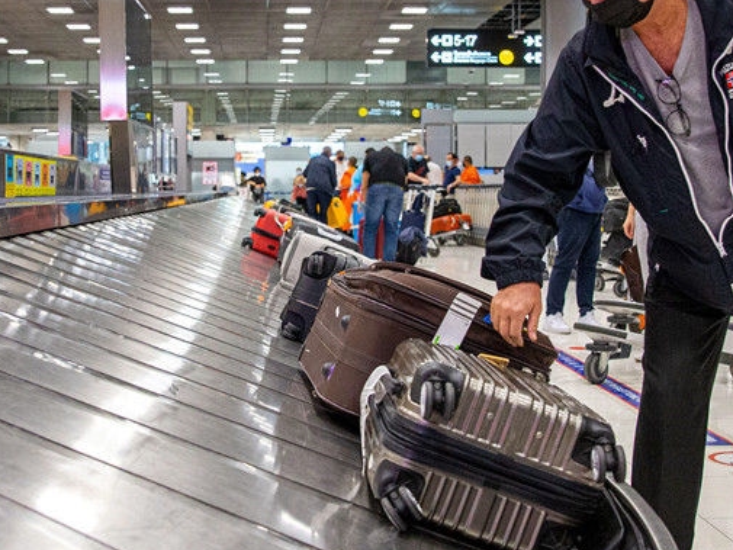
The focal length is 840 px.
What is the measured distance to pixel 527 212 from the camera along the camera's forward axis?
1.84 m

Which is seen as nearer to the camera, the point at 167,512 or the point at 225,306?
the point at 167,512

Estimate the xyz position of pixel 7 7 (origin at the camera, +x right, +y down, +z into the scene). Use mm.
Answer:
(-6865, -5103, 15272)

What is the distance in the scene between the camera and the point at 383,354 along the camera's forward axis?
1.80 metres

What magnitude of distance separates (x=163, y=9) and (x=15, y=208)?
1357 cm

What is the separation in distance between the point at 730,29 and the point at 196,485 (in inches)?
53.5

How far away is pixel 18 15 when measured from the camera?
52.3ft

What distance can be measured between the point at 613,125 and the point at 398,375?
0.74m

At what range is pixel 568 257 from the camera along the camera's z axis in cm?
600

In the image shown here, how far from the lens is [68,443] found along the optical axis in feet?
4.20

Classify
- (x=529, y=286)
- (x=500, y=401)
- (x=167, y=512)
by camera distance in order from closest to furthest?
(x=167, y=512)
(x=500, y=401)
(x=529, y=286)

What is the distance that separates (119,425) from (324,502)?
370mm

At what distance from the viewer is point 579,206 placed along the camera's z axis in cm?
567

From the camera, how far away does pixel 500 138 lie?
19.0m

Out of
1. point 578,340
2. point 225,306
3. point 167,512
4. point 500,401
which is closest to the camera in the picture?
point 167,512

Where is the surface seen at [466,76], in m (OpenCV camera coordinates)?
(2.89, -5.80, 24.33)

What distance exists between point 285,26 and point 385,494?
17409mm

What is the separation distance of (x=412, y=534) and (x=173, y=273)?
8.12 feet

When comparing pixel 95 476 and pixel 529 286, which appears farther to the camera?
pixel 529 286

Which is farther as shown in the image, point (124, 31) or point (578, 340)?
point (124, 31)

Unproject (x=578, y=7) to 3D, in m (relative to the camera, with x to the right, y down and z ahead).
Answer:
(3.31, -4.20, 13.19)

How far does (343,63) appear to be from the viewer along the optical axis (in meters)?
23.7

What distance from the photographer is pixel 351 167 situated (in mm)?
12552
